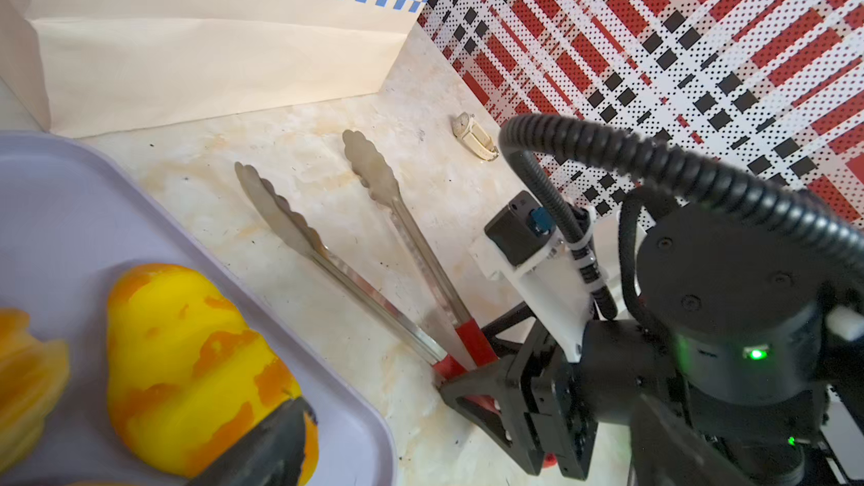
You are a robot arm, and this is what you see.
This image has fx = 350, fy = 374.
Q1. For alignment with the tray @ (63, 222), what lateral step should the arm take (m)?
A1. left: 0.205

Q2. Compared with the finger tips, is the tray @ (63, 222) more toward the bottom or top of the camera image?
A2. top

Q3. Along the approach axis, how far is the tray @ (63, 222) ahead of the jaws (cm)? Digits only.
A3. 10.0

